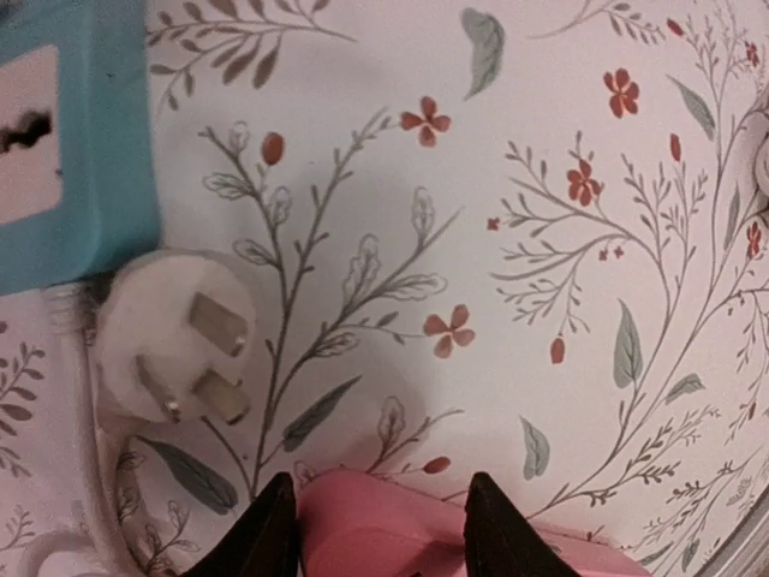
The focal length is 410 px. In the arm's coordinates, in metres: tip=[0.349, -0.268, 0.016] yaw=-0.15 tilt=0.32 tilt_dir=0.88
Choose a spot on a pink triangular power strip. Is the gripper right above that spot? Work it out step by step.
Pink triangular power strip: pixel (379, 534)
Spot straight below the gripper: (382, 494)
Gap right in the picture: about -0.003 m
Gap up in the picture: about 0.002 m
Picture right, in the arm's axes = (cos(yaw), sin(yaw)) = (cos(-0.15), sin(-0.15)) = (0.989, -0.149)
Picture up, in the arm's axes = (-sin(yaw), cos(yaw)) = (0.149, 0.989)
Move = gap right * picture right + gap up * picture up = -0.003 * (0.989, -0.149) + 0.002 * (0.149, 0.989) = (-0.003, 0.002) m
Goal = tip + move = (0.349, -0.268) + (-0.003, 0.002) = (0.346, -0.266) m
Length of the move = sqrt((-0.003)^2 + 0.002^2) = 0.004 m
Lined up (within 0.02 m)? 0.004 < 0.02, so yes
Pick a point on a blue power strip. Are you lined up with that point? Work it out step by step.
Blue power strip: pixel (72, 144)
Spot straight below the gripper: (382, 494)
Gap right in the picture: about -0.060 m
Gap up in the picture: about 0.083 m
Picture right, in the arm's axes = (cos(yaw), sin(yaw)) = (cos(-0.15), sin(-0.15)) = (0.989, -0.149)
Picture up, in the arm's axes = (-sin(yaw), cos(yaw)) = (0.149, 0.989)
Move = gap right * picture right + gap up * picture up = -0.060 * (0.989, -0.149) + 0.083 * (0.149, 0.989) = (-0.047, 0.091) m
Goal = tip + move = (0.349, -0.268) + (-0.047, 0.091) = (0.302, -0.177) m
Length of the move = sqrt((-0.047)^2 + 0.091^2) = 0.102 m
Lined up (within 0.02 m)? 0.102 >= 0.02, so no
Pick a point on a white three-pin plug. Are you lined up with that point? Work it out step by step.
White three-pin plug: pixel (179, 348)
Spot straight below the gripper: (382, 494)
Gap right in the picture: about -0.041 m
Gap up in the picture: about 0.043 m
Picture right, in the arm's axes = (cos(yaw), sin(yaw)) = (cos(-0.15), sin(-0.15)) = (0.989, -0.149)
Picture up, in the arm's axes = (-sin(yaw), cos(yaw)) = (0.149, 0.989)
Move = gap right * picture right + gap up * picture up = -0.041 * (0.989, -0.149) + 0.043 * (0.149, 0.989) = (-0.034, 0.049) m
Goal = tip + move = (0.349, -0.268) + (-0.034, 0.049) = (0.315, -0.219) m
Length of the move = sqrt((-0.034)^2 + 0.049^2) = 0.060 m
Lined up (within 0.02 m)? 0.060 >= 0.02, so no
